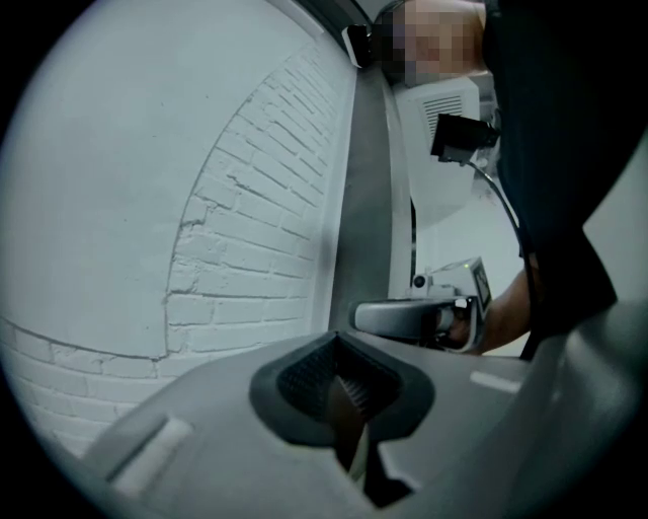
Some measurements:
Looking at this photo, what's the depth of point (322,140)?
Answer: 0.599 metres.
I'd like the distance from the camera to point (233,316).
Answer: 0.327 metres.
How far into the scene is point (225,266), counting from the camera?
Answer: 0.319 metres.
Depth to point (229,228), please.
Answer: 0.328 metres.
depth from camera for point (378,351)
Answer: 0.076 metres.
